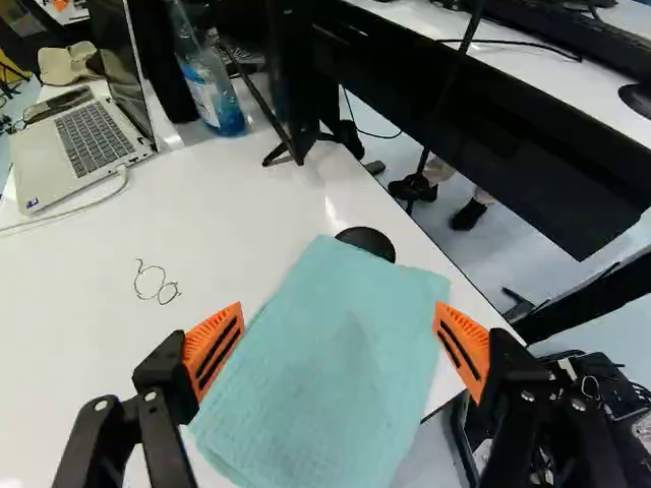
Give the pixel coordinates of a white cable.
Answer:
(67, 214)

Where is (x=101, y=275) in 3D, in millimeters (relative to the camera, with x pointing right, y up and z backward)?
(-304, -29, -311)

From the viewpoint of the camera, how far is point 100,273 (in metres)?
0.312

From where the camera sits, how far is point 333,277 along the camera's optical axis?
0.289m

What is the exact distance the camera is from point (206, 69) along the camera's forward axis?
394 millimetres

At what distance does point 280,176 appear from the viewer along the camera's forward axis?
0.415 metres

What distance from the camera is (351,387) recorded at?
229 mm

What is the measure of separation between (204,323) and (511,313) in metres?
1.236

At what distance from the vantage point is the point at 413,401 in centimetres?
22.8

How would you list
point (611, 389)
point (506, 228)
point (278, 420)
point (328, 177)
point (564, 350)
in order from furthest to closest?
point (506, 228) → point (564, 350) → point (611, 389) → point (328, 177) → point (278, 420)

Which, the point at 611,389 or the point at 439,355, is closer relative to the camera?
the point at 439,355

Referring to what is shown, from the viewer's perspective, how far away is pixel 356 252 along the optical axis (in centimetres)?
30.3

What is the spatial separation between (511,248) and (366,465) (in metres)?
1.386

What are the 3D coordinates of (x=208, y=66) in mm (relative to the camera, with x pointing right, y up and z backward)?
(-208, 305, -393)

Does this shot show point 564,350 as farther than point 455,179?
No

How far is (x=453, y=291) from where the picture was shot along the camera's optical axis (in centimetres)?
29.7

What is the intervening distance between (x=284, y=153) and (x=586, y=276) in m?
1.522

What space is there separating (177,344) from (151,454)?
0.153 feet
